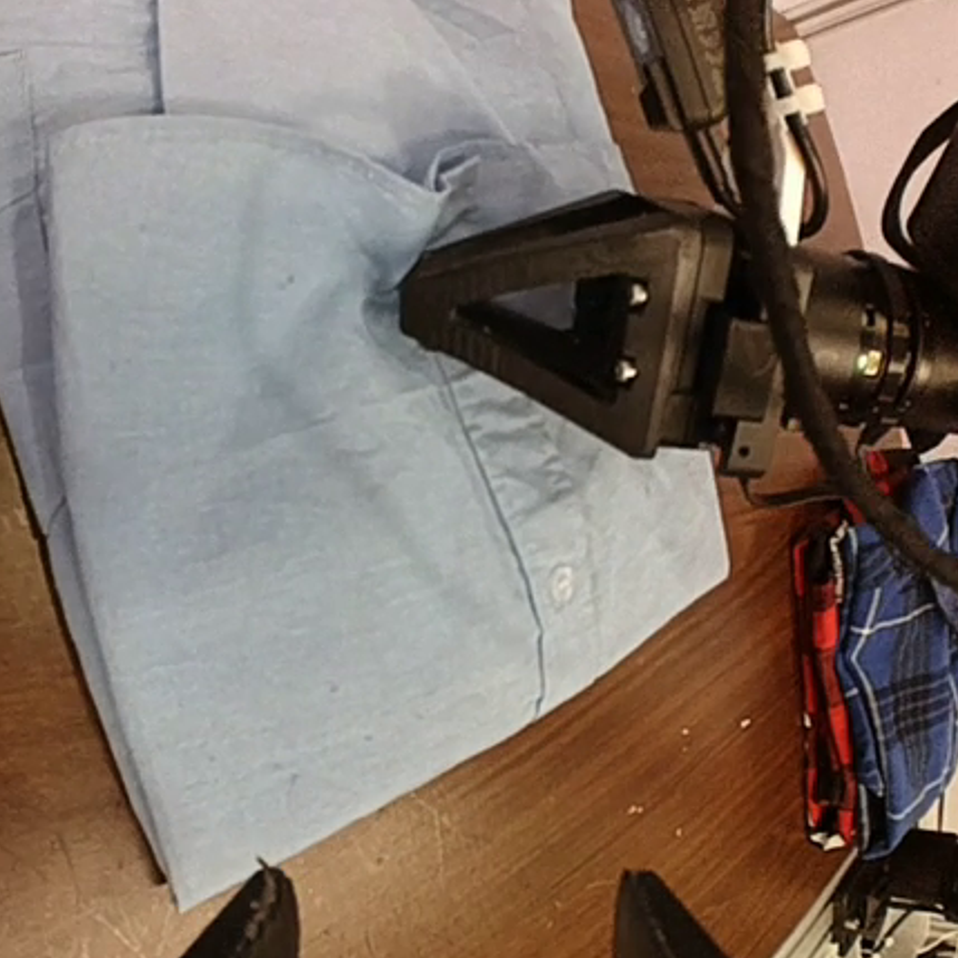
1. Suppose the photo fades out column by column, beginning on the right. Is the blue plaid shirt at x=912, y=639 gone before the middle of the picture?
yes
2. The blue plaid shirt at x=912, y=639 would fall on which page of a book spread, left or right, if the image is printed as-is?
right
